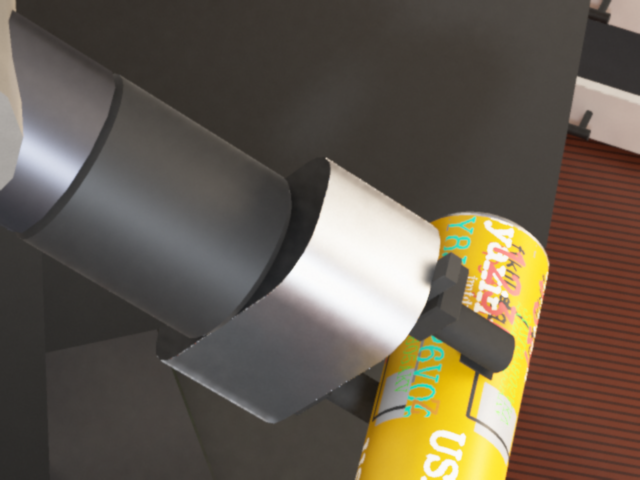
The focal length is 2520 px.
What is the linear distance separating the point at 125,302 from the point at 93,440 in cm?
10.3

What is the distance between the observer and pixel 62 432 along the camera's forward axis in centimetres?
128.3

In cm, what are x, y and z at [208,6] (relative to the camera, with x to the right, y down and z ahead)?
(-4.8, -10.1, 108.7)

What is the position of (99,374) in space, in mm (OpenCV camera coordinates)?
(-115, 70, 1311)

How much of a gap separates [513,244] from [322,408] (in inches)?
14.90

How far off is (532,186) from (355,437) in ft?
0.545

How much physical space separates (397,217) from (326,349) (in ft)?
0.174

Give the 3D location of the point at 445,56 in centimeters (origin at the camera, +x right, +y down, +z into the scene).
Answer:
(5.8, -8.4, 115.8)

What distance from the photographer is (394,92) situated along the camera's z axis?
1.165 metres

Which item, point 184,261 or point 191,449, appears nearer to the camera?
point 184,261

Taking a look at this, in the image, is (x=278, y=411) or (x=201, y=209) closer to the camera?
(x=201, y=209)

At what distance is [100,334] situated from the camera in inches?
48.13

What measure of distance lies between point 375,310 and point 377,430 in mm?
60

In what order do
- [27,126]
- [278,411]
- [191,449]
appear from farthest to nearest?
[191,449] → [278,411] → [27,126]

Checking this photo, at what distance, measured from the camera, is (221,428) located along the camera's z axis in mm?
1304

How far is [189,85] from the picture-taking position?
1.118m

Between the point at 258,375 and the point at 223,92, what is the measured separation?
0.811 ft

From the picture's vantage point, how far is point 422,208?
123.2 centimetres

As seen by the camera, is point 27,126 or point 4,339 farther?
point 4,339

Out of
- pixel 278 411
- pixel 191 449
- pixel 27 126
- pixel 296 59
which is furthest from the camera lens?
pixel 191 449

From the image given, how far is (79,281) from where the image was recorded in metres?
1.190

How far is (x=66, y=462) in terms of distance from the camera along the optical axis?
4.168 ft

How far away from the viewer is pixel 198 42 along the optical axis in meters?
1.101
